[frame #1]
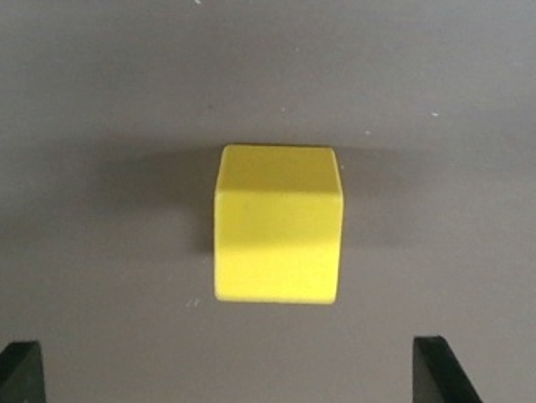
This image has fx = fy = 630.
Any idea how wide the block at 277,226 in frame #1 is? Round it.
Probably around 2 in.
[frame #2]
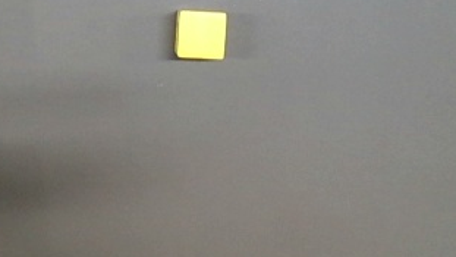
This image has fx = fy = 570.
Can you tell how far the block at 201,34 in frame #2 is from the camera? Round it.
Approximately 24 in.
